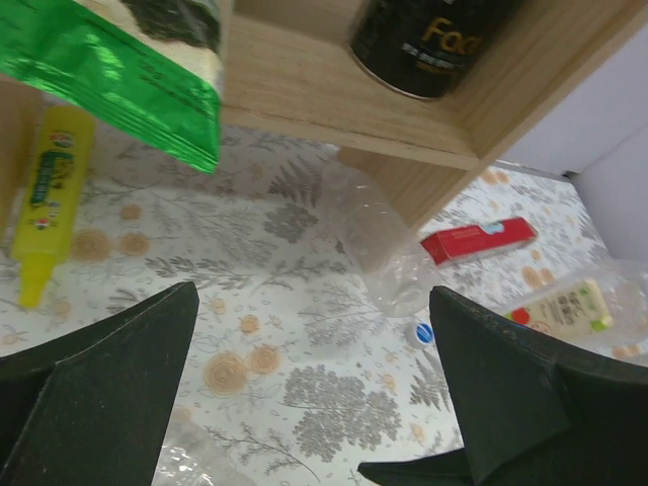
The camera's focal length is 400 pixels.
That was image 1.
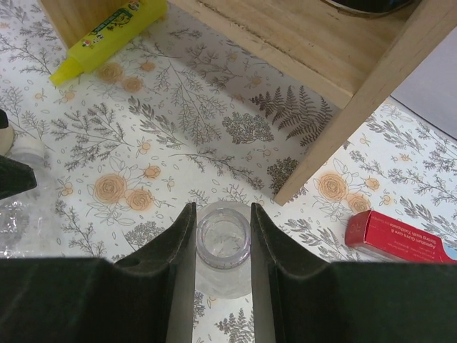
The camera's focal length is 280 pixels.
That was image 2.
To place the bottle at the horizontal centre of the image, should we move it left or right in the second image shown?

right

